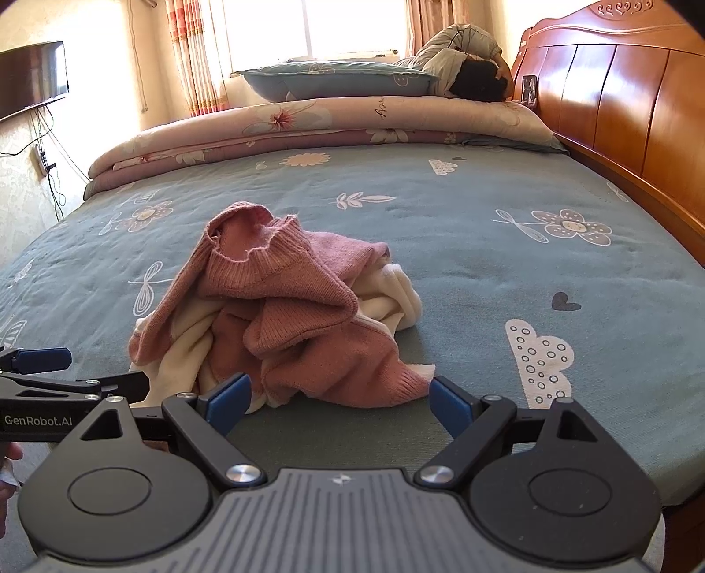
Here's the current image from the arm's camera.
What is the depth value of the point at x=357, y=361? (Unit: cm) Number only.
24.3
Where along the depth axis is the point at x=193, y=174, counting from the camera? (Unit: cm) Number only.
96.8
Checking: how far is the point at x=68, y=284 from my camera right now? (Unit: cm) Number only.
49.9
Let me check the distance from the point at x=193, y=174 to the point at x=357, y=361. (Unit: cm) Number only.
100.5
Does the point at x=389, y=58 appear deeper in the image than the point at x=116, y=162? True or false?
true
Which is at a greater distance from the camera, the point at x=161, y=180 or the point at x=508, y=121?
point at x=161, y=180
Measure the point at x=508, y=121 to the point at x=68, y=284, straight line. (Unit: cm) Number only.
127.9
